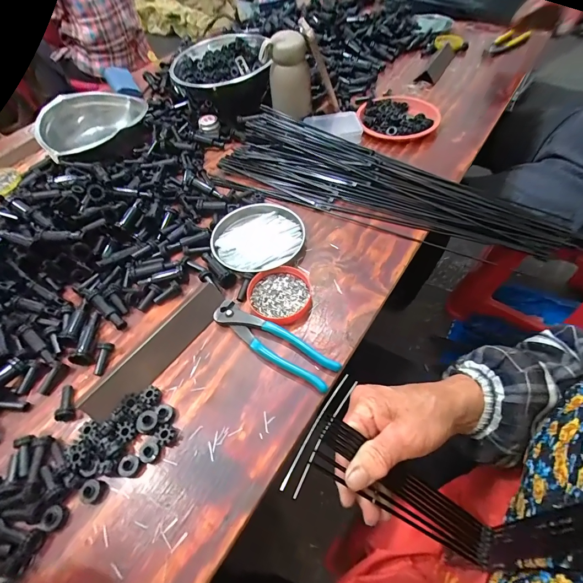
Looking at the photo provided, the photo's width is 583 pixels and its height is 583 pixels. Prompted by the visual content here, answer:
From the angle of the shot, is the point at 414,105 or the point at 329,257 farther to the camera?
the point at 414,105

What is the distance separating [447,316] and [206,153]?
106.6 centimetres

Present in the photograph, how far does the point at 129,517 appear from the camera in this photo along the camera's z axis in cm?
29.4

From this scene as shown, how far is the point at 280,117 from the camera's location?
1.887 ft

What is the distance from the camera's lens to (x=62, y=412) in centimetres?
33.6

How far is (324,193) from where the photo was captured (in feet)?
1.716

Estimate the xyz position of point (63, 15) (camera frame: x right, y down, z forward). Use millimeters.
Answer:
(-939, -1139, 1321)

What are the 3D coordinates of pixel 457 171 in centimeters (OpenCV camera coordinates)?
(28.1, -20.4, 54.4)

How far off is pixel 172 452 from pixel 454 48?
0.993 metres

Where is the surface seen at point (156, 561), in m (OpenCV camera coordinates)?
(-0.115, 0.230, 0.274)

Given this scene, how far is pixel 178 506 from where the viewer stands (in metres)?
0.296

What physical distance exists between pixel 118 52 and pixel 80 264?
1.556 m

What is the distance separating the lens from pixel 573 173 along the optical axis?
0.670 m

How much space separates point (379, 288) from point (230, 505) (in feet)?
0.953

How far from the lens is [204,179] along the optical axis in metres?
0.562

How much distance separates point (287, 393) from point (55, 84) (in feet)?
6.851

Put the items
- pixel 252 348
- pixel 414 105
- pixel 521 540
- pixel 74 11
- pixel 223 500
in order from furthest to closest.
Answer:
pixel 74 11 > pixel 414 105 > pixel 252 348 > pixel 223 500 > pixel 521 540

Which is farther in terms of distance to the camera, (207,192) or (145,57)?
(145,57)

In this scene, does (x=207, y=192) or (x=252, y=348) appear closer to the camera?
(x=252, y=348)

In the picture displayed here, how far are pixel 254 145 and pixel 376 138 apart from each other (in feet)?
0.759

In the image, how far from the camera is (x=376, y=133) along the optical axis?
60.5 cm

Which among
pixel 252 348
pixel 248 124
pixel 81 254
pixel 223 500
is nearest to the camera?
pixel 223 500

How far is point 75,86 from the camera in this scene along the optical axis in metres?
1.590
